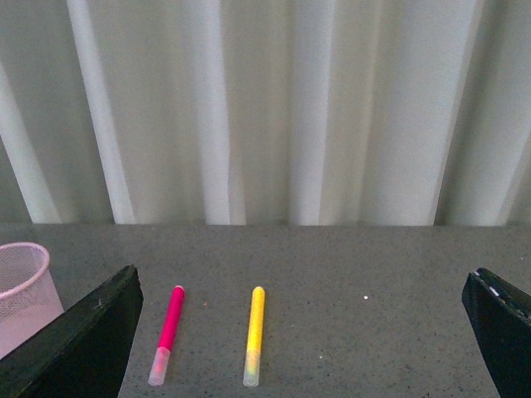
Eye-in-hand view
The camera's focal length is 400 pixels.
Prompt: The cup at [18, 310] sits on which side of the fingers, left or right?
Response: left

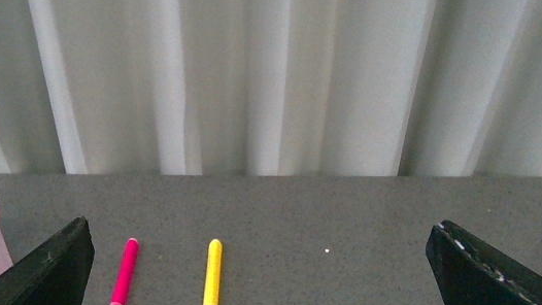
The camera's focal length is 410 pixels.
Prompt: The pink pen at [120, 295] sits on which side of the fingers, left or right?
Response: left

